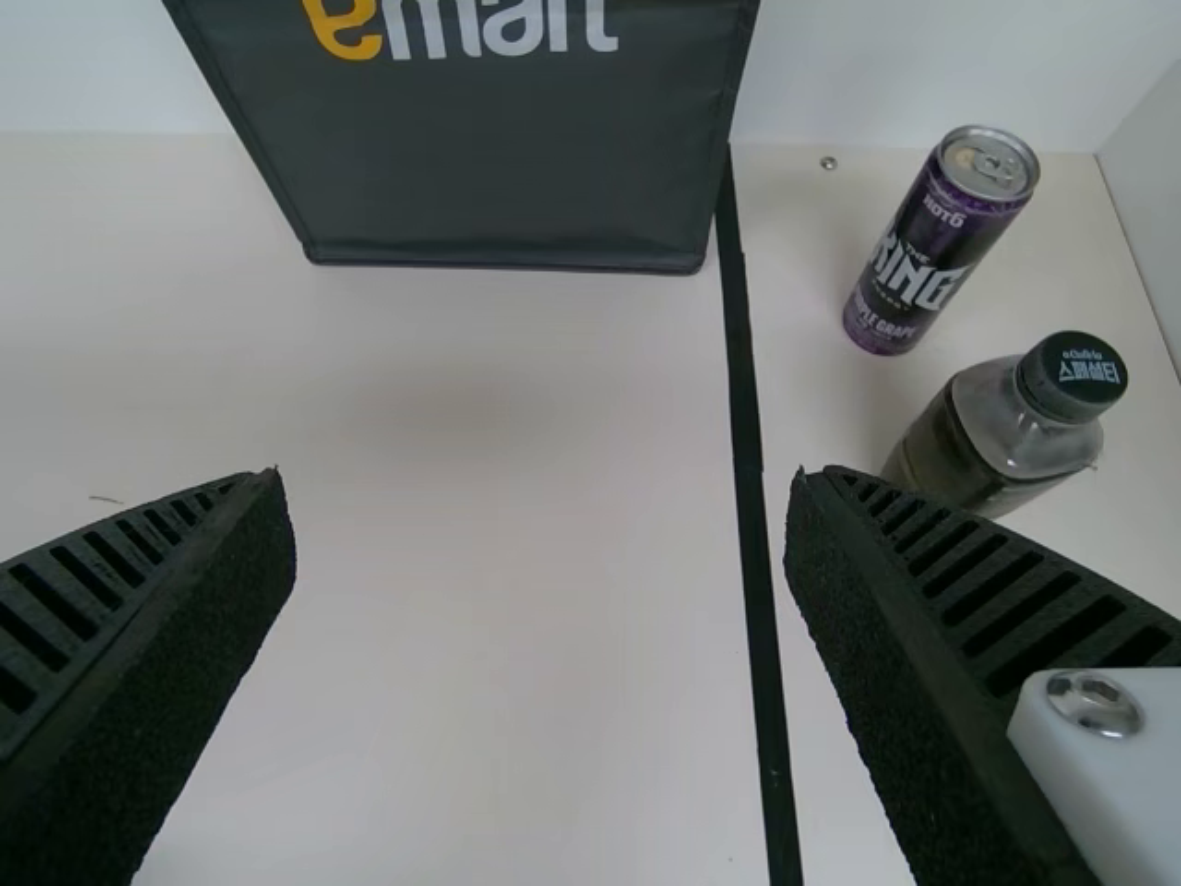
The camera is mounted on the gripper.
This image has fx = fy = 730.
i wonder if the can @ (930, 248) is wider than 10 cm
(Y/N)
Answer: N
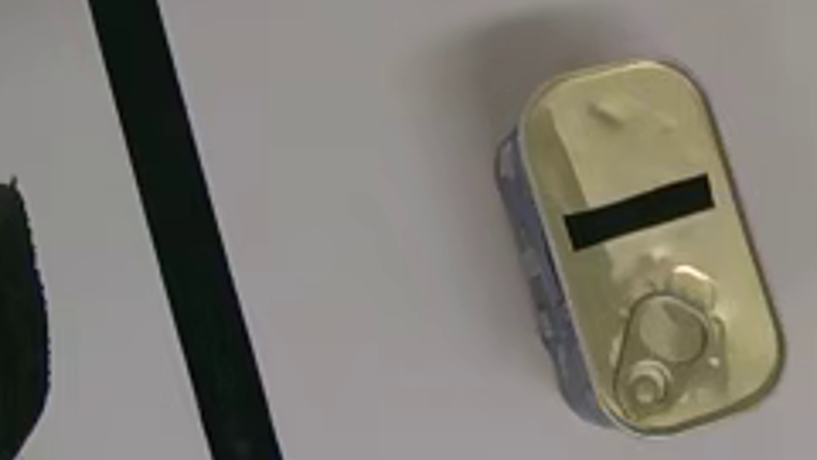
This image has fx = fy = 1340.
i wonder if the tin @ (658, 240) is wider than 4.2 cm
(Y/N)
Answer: Y
